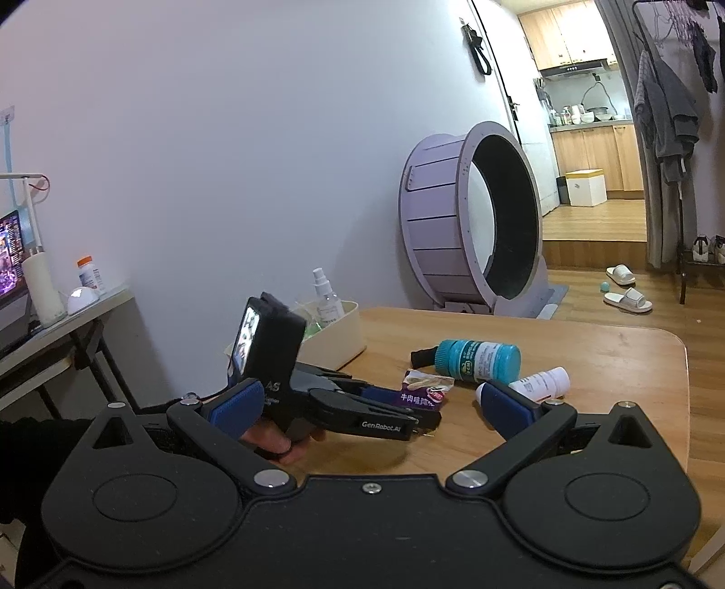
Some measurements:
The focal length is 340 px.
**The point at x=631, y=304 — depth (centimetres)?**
117.3 cm.

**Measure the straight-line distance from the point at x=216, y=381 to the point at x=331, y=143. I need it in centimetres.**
93.1 cm.

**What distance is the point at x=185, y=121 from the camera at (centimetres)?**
81.1 cm.

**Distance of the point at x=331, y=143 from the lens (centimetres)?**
117.0 cm.

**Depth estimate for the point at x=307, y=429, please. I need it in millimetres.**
266 mm.

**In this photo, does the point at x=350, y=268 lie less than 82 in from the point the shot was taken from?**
Yes.

